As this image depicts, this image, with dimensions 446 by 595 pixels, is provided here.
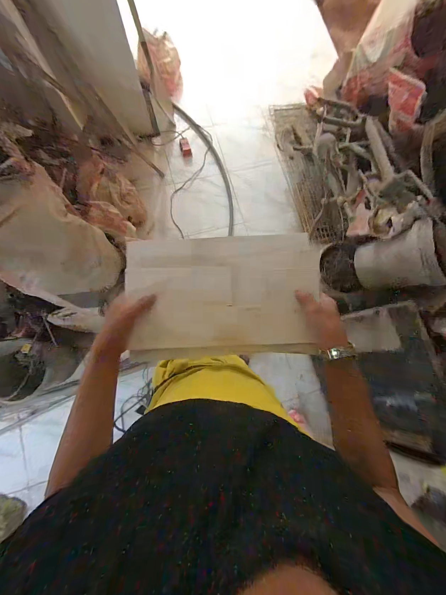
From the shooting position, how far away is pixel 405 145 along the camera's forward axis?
95.7 centimetres

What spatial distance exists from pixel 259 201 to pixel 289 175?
9.91 inches

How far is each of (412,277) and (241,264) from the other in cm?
86.8

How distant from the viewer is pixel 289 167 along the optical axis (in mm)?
1430

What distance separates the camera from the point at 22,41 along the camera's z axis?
0.895 meters

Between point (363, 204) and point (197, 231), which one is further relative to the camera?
point (197, 231)

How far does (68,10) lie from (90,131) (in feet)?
1.384

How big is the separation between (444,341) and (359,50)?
138.9 cm

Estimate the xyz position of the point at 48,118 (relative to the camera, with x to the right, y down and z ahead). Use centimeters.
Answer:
(-82.2, -83.8, 104.8)

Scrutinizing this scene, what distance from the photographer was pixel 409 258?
0.944m

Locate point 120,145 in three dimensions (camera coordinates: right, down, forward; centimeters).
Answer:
(-60.7, -90.0, 132.6)

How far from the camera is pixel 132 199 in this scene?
1.316 meters

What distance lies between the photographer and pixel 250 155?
4.997 feet

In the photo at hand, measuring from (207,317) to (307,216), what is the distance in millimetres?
1249

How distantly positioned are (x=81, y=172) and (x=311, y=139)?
1426 millimetres

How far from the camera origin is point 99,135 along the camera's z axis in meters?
1.234

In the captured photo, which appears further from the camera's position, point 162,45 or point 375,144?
point 162,45

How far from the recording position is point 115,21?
1076mm

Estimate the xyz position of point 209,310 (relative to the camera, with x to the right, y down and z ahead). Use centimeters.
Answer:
(-3.0, 2.8, 49.8)

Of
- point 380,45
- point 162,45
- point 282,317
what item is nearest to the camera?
point 282,317

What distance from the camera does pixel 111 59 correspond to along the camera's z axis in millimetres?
1149

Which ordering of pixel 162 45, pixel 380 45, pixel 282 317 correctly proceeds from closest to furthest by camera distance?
pixel 282 317, pixel 380 45, pixel 162 45
